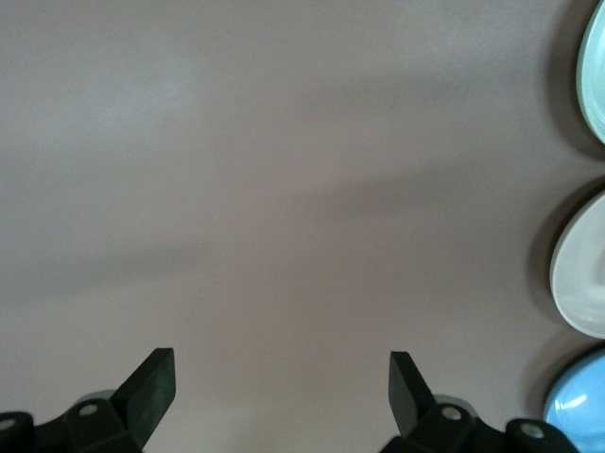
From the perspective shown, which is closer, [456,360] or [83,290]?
[83,290]

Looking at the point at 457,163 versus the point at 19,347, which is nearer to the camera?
the point at 457,163

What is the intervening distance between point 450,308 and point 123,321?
0.374 metres

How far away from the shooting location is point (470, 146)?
36.2 centimetres

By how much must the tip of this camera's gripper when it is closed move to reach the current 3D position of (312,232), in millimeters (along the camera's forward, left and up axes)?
(222, -18, 60)

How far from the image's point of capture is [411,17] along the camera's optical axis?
0.316 meters

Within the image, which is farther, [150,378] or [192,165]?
[192,165]

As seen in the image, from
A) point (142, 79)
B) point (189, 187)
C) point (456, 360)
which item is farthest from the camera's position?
point (456, 360)

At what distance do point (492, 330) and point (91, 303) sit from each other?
46.5 centimetres

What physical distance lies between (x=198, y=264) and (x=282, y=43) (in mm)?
232

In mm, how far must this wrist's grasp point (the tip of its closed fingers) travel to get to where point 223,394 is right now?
330

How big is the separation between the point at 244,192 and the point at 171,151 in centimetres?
7.9

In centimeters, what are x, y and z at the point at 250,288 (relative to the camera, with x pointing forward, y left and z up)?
(40.4, 6.1, -6.4)

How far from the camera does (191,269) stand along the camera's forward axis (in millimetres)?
392

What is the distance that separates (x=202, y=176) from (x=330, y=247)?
15.0cm

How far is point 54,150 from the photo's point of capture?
1.118ft

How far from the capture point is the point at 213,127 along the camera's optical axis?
13.50 inches

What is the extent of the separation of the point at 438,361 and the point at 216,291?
0.927 feet

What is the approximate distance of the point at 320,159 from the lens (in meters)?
0.359

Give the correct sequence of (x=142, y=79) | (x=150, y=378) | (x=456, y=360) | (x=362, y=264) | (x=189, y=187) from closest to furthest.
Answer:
(x=150, y=378) → (x=142, y=79) → (x=189, y=187) → (x=362, y=264) → (x=456, y=360)

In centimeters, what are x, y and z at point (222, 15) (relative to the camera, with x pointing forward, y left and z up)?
(30.7, 7.0, 18.2)

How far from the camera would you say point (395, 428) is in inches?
19.22

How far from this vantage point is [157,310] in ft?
1.332

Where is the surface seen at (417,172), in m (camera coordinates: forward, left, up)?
(0.369, -0.113, 0.059)

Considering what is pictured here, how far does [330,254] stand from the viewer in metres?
0.396

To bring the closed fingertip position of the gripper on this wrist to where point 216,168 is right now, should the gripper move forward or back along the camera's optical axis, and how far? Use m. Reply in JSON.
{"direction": "forward", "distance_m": 0.192}

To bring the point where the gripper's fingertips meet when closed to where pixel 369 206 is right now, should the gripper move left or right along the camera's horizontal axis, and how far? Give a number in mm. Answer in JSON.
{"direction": "right", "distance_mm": 76}
